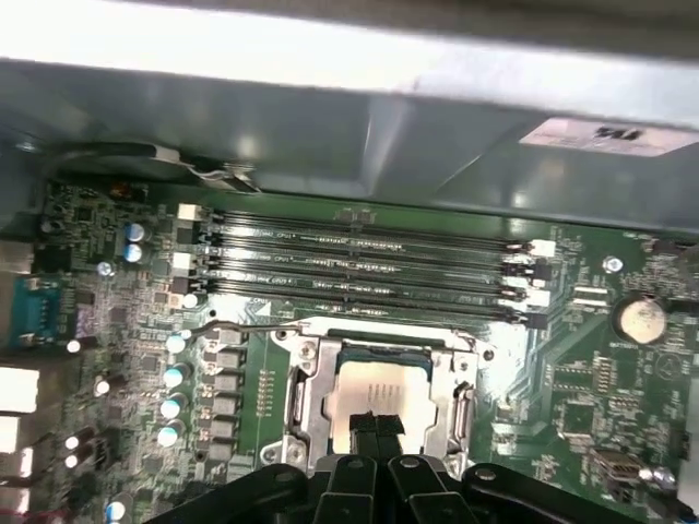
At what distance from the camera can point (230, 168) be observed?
0.176m

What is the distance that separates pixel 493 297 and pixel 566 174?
3.41 inches

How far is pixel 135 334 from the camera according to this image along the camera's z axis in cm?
19.9

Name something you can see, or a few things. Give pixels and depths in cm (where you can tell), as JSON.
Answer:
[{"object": "case wall", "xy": [327, 120]}, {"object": "white sticker", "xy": [606, 137], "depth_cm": 8.6}]

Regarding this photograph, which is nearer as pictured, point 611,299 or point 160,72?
point 160,72

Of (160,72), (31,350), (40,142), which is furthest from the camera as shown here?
(31,350)

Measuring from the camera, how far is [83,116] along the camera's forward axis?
0.405 feet

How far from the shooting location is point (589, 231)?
199 mm

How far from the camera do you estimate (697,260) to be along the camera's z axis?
7.85 inches

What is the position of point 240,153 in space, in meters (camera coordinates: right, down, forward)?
(-0.039, -0.041, 0.153)

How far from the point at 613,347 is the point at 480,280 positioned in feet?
0.235

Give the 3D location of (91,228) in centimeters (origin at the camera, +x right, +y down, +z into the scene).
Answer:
(-12.0, -1.8, 19.9)

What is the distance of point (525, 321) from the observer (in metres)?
0.184

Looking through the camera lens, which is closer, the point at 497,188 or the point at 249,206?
the point at 497,188

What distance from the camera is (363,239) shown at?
7.76 inches

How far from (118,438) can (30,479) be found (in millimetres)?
36

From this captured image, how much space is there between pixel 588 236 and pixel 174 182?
193 millimetres

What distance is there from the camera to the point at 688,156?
93 mm
